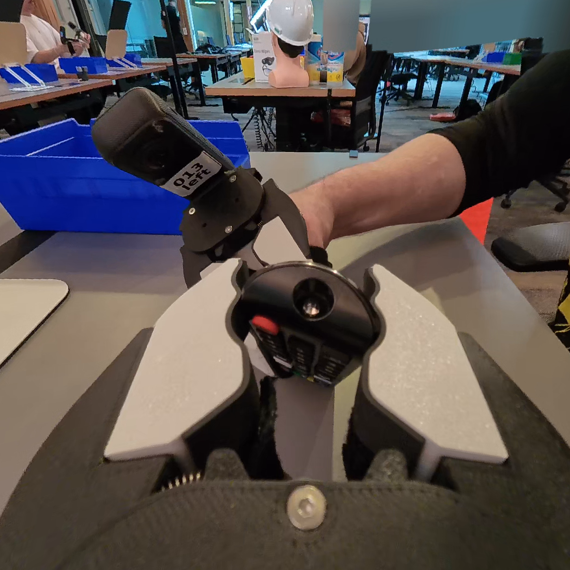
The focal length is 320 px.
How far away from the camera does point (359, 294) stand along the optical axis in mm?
90

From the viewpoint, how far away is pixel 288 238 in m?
0.21

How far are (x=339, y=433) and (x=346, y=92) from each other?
1.73m

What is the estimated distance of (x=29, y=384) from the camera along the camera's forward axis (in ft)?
0.84

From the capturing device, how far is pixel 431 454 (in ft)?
0.19

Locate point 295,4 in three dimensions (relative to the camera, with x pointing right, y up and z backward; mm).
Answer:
(54, 1192, -1370)

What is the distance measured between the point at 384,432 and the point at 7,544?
6.7 cm

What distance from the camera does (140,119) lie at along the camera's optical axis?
172 mm

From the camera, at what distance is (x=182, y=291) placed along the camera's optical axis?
342 mm

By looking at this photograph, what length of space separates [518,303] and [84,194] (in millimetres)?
508

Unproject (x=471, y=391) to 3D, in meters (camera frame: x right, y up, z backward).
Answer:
(0.043, -0.024, -0.068)

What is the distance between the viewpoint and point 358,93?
6.347 ft

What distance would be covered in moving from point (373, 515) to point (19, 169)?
50.1 cm

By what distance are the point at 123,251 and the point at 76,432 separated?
385 millimetres

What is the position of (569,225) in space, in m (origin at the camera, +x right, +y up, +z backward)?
(0.397, 0.083, -0.414)

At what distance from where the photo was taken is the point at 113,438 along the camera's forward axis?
0.07m

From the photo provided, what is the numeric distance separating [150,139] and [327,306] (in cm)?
15.1

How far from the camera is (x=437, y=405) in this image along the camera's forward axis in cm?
6.6
